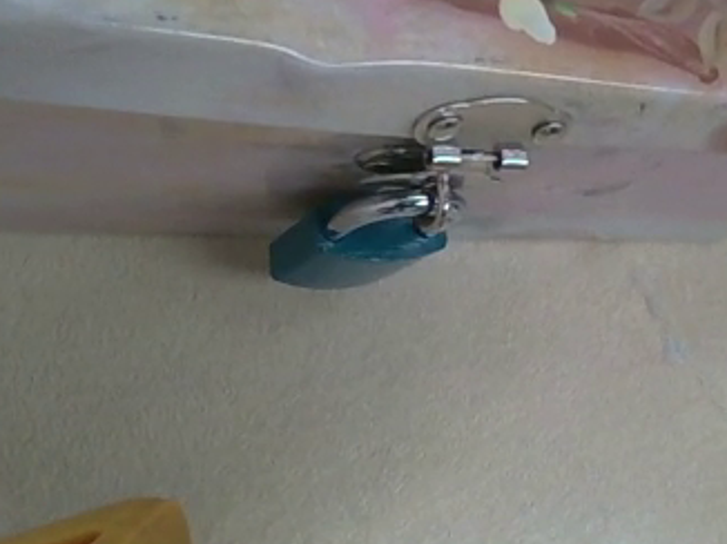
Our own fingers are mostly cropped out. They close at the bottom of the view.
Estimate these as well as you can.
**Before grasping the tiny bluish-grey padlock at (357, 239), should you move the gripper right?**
no

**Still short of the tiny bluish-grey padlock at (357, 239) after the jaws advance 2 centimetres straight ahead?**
yes

